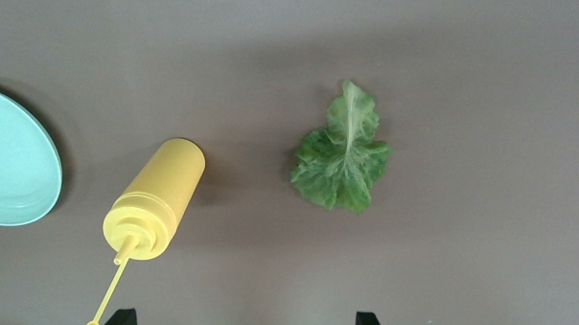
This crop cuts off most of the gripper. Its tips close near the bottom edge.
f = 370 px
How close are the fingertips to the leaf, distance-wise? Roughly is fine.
around 0.32 metres
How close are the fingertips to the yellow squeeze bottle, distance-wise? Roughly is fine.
around 0.19 metres
